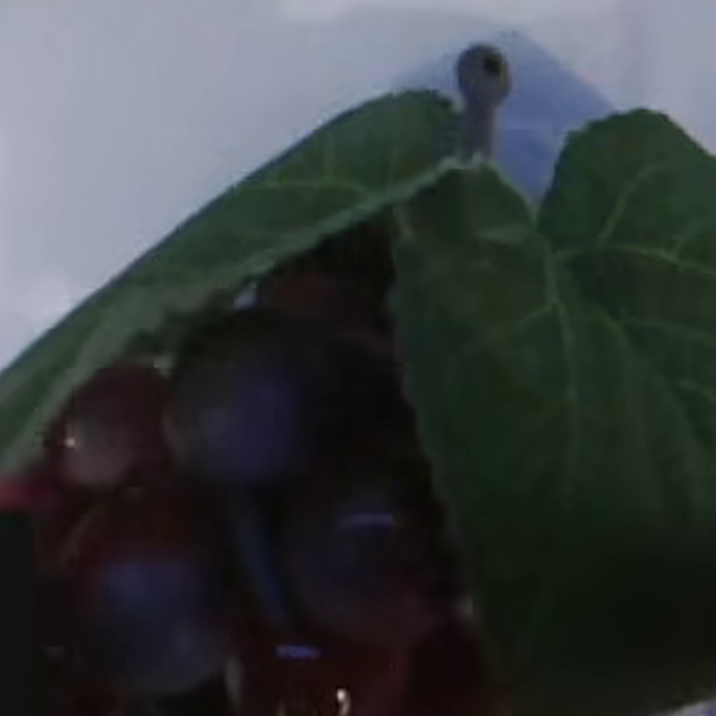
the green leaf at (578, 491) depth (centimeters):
11
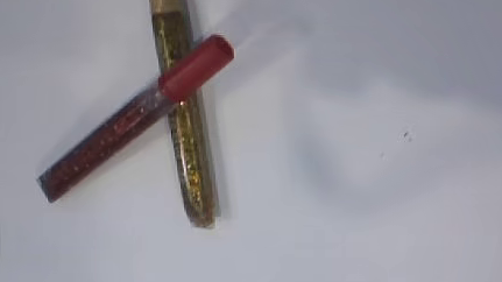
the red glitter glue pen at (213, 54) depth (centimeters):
22
